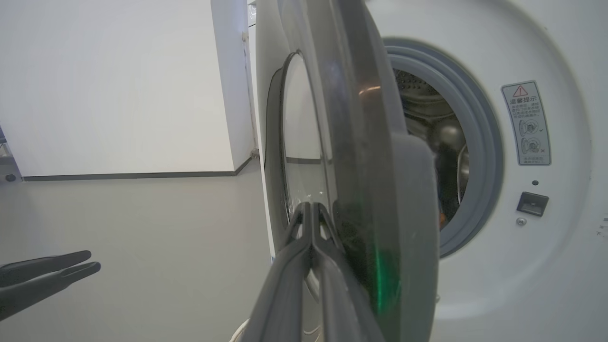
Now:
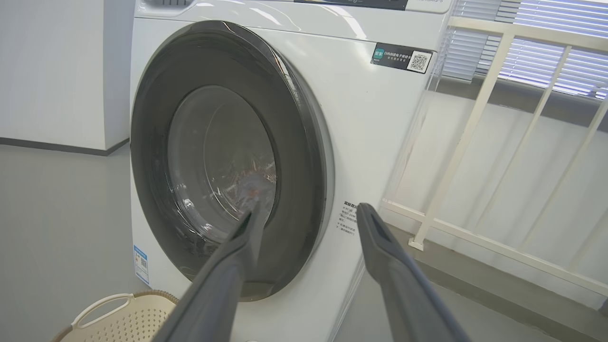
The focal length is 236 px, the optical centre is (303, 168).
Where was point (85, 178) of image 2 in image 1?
[221, 196]
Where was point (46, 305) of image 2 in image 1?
[202, 318]
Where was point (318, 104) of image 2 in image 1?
[544, 32]
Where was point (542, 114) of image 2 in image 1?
out of view
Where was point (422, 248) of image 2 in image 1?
out of view
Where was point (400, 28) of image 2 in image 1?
out of view
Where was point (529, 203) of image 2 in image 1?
out of view
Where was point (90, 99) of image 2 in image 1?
[217, 129]
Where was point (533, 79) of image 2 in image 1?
out of view
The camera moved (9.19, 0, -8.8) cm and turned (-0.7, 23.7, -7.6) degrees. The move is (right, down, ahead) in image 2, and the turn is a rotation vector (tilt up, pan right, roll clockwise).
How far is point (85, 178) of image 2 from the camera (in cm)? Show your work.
Same point in image 1: (221, 196)
Lens distortion: too large to triangulate
Estimated depth ≈ 116.7 cm
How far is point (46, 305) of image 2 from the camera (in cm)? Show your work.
Same point in image 1: (202, 318)
Lens distortion: too large to triangulate
Estimated depth ≈ 53.8 cm
